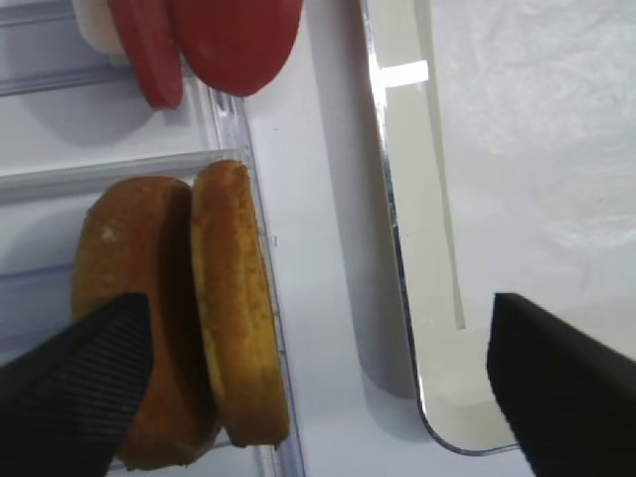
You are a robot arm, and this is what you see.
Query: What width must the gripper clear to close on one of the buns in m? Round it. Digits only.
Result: 0.02
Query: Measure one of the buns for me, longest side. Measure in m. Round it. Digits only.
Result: 0.08
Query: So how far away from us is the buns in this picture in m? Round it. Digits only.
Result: 0.12
